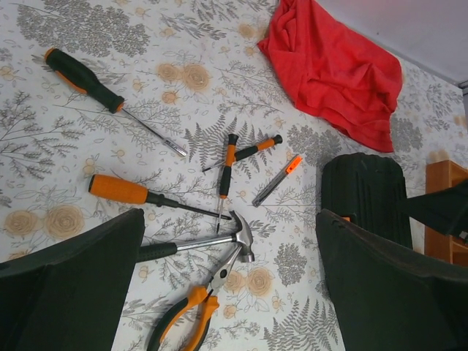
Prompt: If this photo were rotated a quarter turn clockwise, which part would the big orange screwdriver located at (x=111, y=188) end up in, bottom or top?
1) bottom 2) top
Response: 2

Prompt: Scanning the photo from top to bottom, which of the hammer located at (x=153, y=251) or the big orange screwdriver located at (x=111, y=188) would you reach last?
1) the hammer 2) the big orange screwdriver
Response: 1

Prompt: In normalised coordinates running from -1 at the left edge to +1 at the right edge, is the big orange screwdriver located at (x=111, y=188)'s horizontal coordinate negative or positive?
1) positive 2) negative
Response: 2

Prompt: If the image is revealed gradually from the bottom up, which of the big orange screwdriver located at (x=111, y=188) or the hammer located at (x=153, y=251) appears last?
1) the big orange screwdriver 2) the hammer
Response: 1

